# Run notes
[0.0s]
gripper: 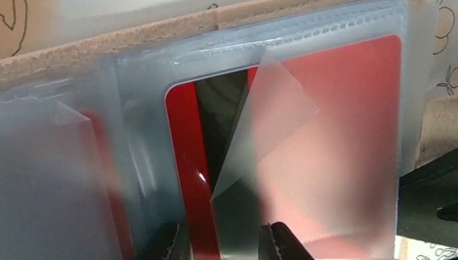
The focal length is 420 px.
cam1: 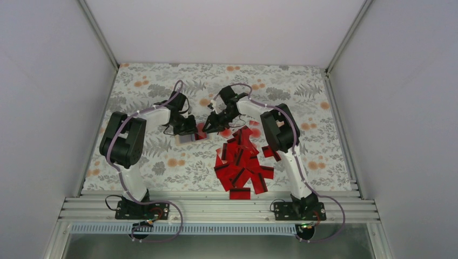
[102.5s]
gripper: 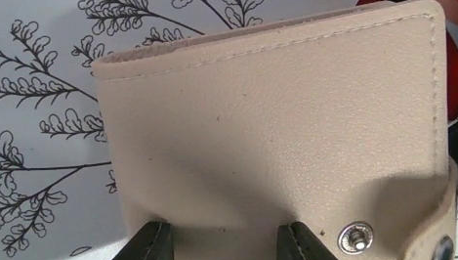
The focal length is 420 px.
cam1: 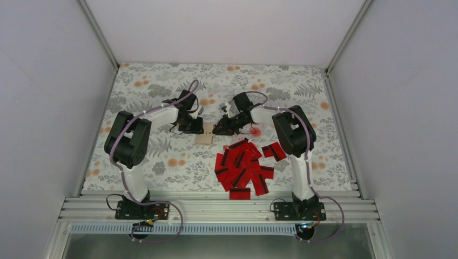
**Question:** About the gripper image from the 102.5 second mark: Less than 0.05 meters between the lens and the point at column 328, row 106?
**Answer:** nope

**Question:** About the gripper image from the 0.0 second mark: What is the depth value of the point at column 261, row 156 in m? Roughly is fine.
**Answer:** The depth is 0.09 meters.

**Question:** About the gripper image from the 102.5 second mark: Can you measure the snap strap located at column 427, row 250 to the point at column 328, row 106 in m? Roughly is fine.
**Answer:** Estimated: 0.04 meters.

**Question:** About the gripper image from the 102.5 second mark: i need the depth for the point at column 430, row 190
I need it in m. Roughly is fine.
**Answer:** I'd estimate 0.10 meters.

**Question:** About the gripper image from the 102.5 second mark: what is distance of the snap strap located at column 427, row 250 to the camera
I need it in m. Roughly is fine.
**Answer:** The depth is 0.10 meters.

